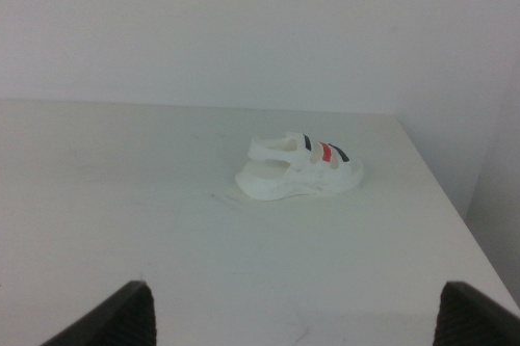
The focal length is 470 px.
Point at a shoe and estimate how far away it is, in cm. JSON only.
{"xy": [299, 169], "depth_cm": 45.1}
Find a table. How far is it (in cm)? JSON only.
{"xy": [97, 187], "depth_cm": 45.4}
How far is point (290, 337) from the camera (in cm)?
30.9
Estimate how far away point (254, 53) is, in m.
0.616
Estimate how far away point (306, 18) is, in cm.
59.6
